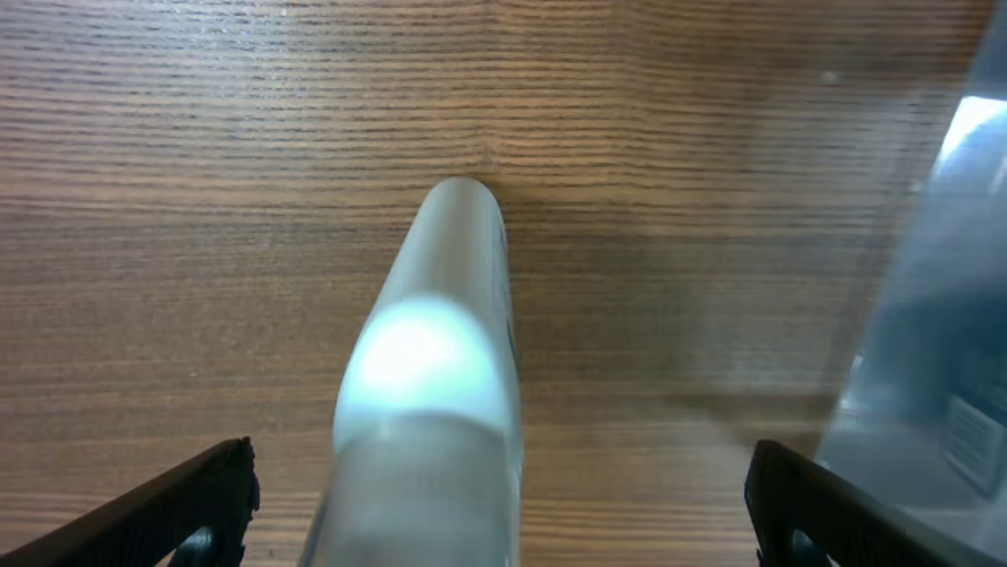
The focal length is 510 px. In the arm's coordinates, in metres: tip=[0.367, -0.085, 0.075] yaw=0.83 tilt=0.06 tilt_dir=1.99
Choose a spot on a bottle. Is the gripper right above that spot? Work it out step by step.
Bottle: pixel (420, 509)
Where the gripper would land: (496, 285)
Offset right in the picture ≈ -0.010 m
Offset up in the picture ≈ 0.017 m (measured in the arm's xy plane; from this camera angle, the point appears below the landing spot)
Picture right, in the arm's axes = (cos(yaw), sin(yaw)) = (cos(0.83), sin(0.83)) = (0.675, 0.738)
Picture up, in the arm's axes = (-sin(yaw), cos(yaw)) = (-0.738, 0.675)
Move = offset right × picture right + offset up × picture up = -0.010 × (0.675, 0.738) + 0.017 × (-0.738, 0.675) = (-0.019, 0.004) m
New position = tip + move = (0.367, -0.085) + (-0.019, 0.004) = (0.348, -0.081) m
Distance to move = √((-0.019)² + 0.004²) = 0.019 m
Lined up (within 0.02 m)? 0.019 < 0.02, so yes
